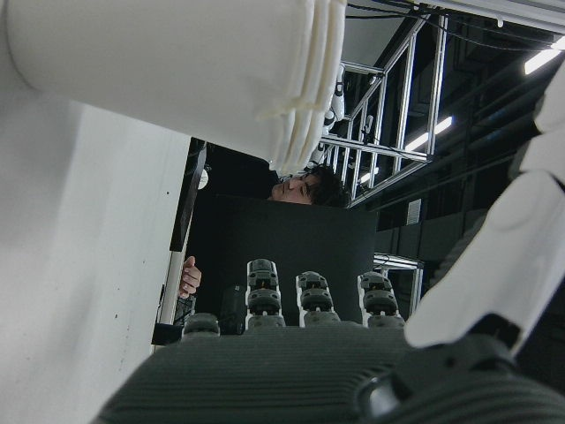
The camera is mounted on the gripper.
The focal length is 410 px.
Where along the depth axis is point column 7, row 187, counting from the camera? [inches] about 6 in
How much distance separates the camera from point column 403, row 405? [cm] about 7 cm
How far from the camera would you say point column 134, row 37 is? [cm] about 14 cm
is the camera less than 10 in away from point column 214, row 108 yes
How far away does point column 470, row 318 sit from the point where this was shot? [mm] about 75 mm
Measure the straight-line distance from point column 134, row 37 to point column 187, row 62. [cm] about 2 cm
